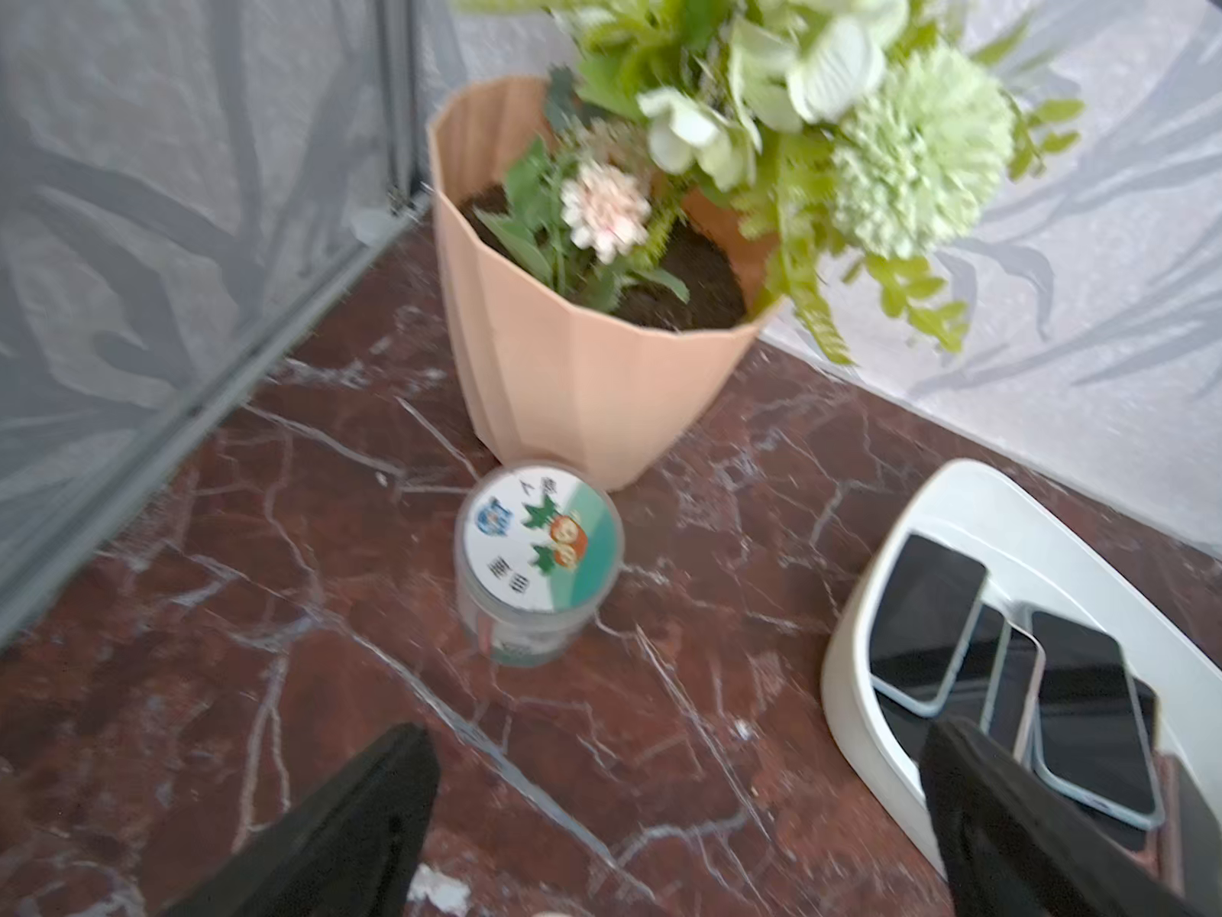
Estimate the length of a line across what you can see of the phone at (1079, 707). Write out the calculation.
True size ≈ 14.7 cm
Edge pixels: (1059, 616), (1104, 813)
Size in the image = sqrt((1104 - 1059)^2 + (813 - 616)^2) = 202 px
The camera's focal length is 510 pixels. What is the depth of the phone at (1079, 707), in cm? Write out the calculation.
Distance from the camera = focal length * true size / size in the image = 510 * 14.7 / 202 = 37.1 cm
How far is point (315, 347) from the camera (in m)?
0.363
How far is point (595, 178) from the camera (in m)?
0.230
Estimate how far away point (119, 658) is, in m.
0.246
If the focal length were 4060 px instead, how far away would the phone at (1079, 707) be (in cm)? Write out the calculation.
Distance from the camera = focal length * true size / size in the image = 4060 * 14.7 / 202 = 295.5 cm
